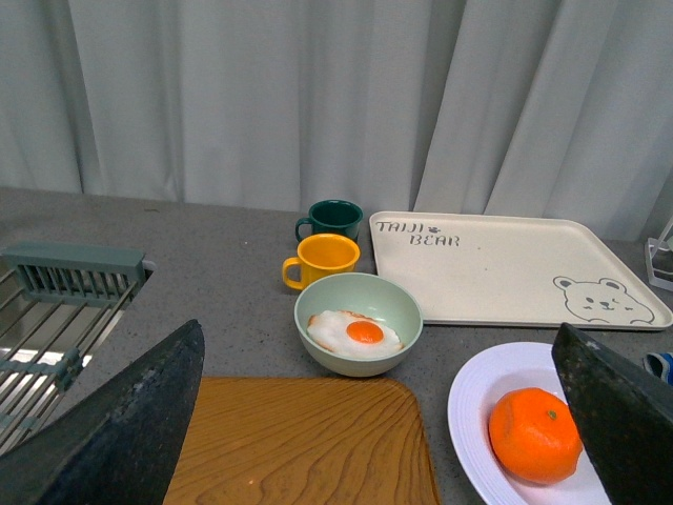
Query: I'd like the distance from the camera to the dish rack at (63,305). Use centimeters.
Result: 61
Query: How far does the surface at (128,197) sit from the dish rack at (63,305)? Use centimeters.
Result: 23
Query: From where this photo was taken, how far away is the surface at (79,93)? Use centimeters.
Result: 66
Query: Give the depth of the surface at (272,349) relative to the camera. Use centimeters.
Result: 46
Query: Is the surface at (480,67) more in the foreground than the surface at (503,214)?
Result: yes
Query: Work out which of the surface at (414,48) and the surface at (128,197) is closer to the camera.
Result: surface at (414,48)
Query: Give me the range from the camera to the surface at (188,126). Use centimeters.
Result: 66
Query: Please estimate how far the surface at (414,48) lies from the surface at (272,349). Use centimeters.
Result: 44
